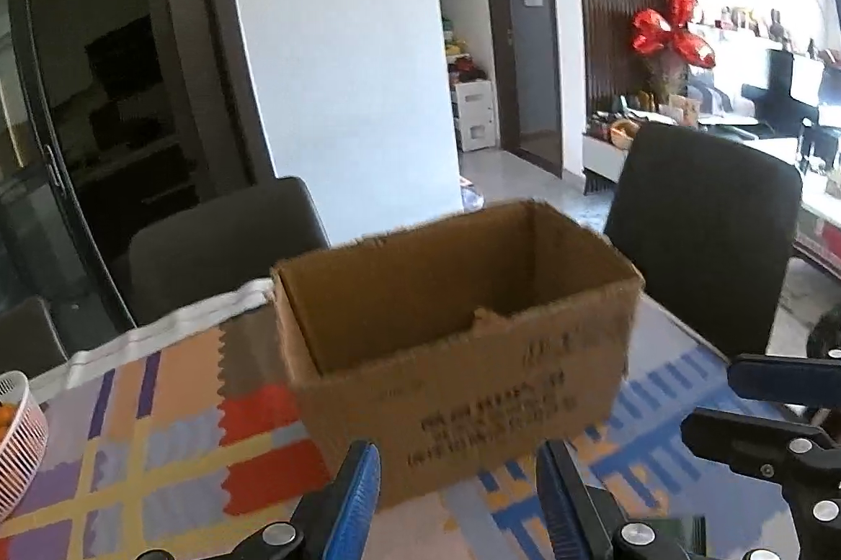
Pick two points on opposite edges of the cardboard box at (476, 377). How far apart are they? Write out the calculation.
Real size ≈ 20.1 cm
Opposite edges: (436, 221), (499, 463)
Apparent size = √((499 - 436)² + (463 - 221)²) = 250 px
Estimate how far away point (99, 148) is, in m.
2.372
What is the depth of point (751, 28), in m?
2.077
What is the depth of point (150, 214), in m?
2.609
